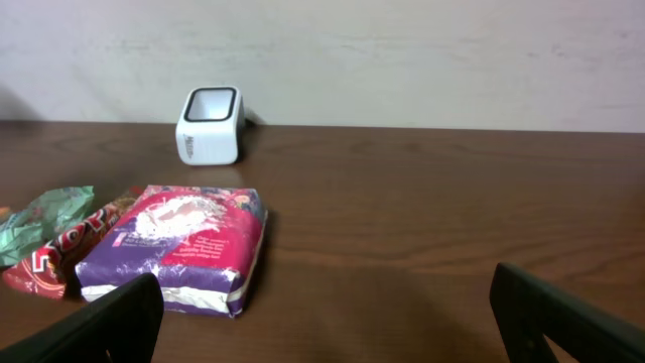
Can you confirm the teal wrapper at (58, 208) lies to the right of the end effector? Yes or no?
no

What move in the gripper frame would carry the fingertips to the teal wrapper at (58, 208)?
left: 28.4 cm; down: 10.2 cm; forward: 23.2 cm

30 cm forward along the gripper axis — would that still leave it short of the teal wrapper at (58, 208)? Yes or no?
no

